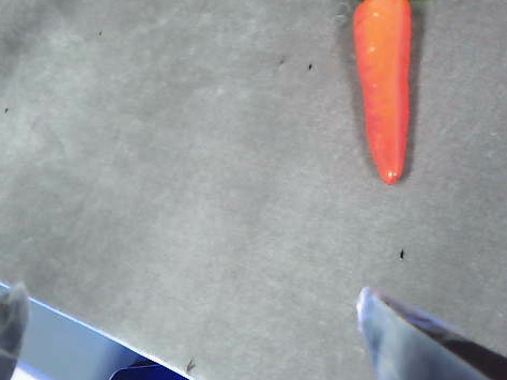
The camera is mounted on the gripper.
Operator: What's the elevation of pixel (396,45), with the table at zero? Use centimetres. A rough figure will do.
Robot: ~3 centimeters
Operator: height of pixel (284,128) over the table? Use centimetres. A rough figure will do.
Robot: ~0 centimeters
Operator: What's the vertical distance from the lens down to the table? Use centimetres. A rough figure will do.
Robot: ~34 centimeters
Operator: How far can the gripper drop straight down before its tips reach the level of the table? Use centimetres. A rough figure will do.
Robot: ~21 centimeters
